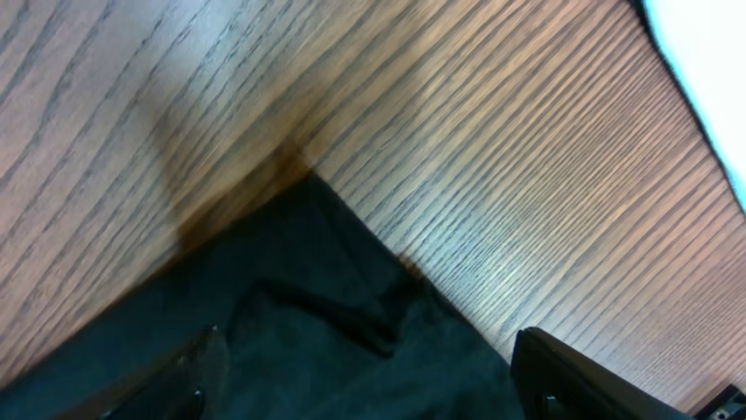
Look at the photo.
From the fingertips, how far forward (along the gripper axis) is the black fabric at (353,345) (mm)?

64 millimetres

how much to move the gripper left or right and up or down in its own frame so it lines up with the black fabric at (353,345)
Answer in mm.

8 millimetres to the left, then 62 millimetres down

